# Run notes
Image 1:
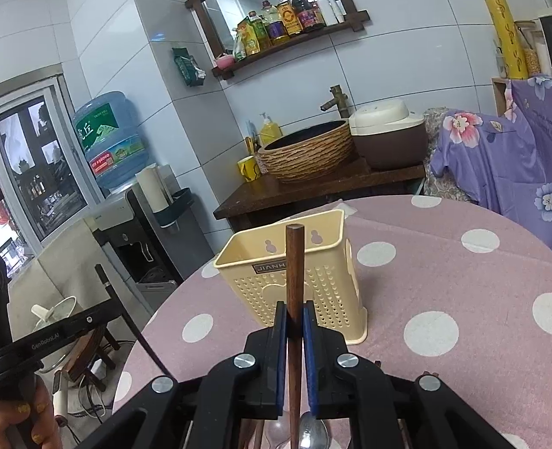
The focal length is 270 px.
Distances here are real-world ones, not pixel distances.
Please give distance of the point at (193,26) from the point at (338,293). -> 143.0 centimeters
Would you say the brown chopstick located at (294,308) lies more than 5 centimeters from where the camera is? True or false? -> True.
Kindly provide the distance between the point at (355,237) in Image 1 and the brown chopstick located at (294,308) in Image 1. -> Roughly 41.3 centimeters in a straight line.
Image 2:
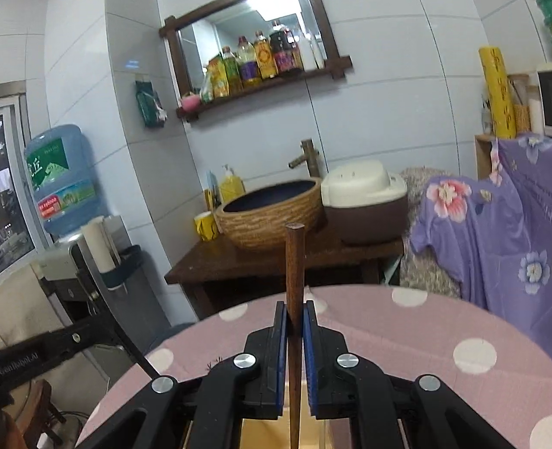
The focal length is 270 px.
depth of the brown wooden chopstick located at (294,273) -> Approximately 10.7 centimeters.
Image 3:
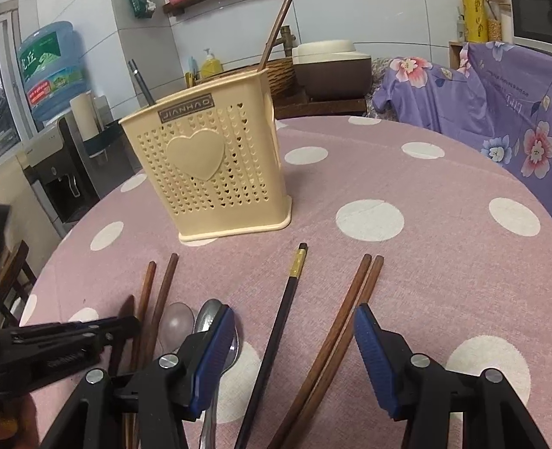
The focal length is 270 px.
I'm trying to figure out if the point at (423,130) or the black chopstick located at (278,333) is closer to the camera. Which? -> Should be the black chopstick located at (278,333).
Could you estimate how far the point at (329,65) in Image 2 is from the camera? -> Looks like 86.7 centimeters.
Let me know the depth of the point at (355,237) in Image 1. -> 49.5 centimeters or so.
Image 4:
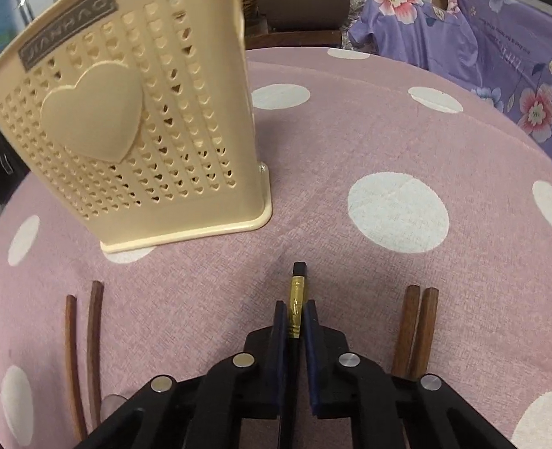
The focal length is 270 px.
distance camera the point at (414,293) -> I'd estimate 11.9 centimeters.
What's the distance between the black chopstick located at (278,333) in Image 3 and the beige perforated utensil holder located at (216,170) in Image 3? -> ~15.0 centimeters
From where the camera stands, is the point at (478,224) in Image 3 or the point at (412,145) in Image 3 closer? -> The point at (478,224) in Image 3, it seems.
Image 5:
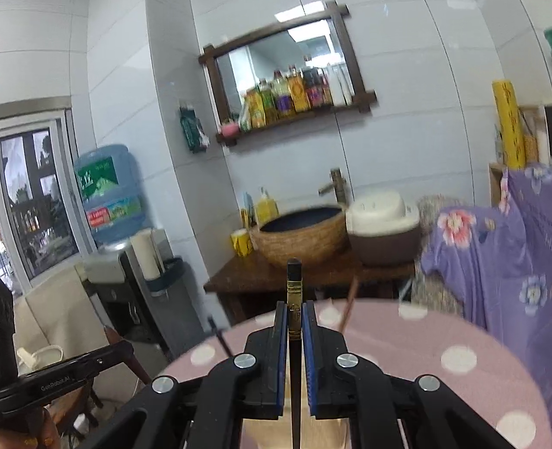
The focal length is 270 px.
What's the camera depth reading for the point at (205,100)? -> Roughly 121.8 centimeters from the viewpoint.
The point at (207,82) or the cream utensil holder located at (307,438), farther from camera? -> The farther one is the point at (207,82).
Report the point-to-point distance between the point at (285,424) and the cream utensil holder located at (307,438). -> approx 4.8 centimeters
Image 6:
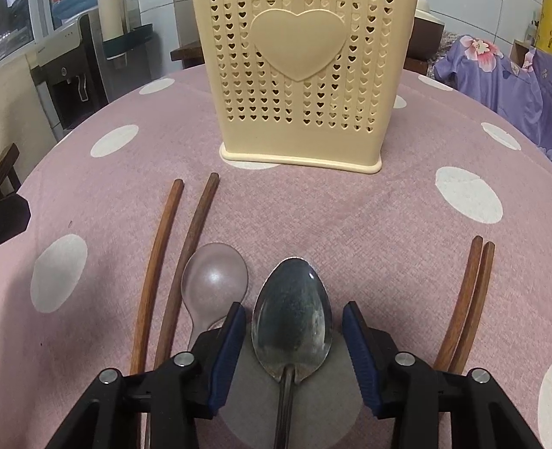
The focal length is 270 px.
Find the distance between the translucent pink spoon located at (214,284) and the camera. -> Somewhere near 12.9 centimeters.
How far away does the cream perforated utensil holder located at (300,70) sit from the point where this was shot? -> I'd estimate 14.6 centimeters.
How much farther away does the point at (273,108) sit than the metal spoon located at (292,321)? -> by 7.1 centimeters
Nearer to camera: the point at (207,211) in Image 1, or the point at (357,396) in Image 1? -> The point at (357,396) in Image 1 is closer.
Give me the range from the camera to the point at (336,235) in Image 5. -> 89.3 centimeters, roughly.
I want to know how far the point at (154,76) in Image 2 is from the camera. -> Its depth is about 93.9 centimeters.
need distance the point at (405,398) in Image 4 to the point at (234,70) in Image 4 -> Estimated: 12.5 centimeters.
